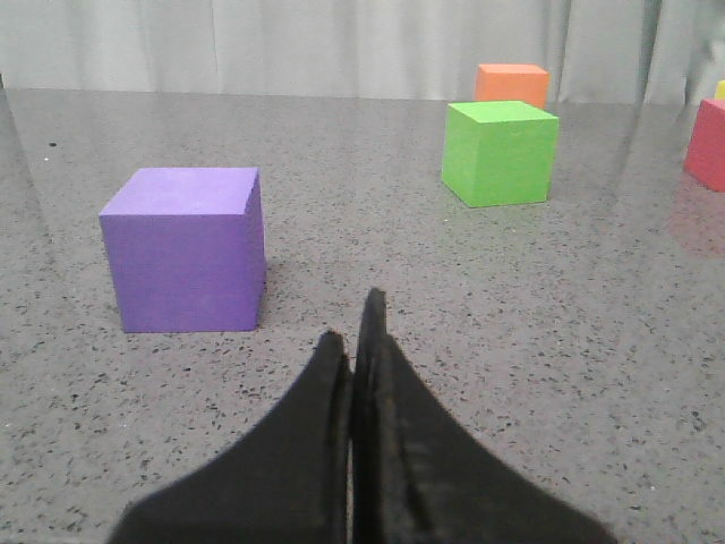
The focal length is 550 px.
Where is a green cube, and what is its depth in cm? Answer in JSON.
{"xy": [500, 150], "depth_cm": 38.3}
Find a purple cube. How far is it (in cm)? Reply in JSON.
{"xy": [182, 227], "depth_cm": 23.4}
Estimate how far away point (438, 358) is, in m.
0.243
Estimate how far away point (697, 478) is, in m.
0.187
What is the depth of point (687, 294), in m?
0.295
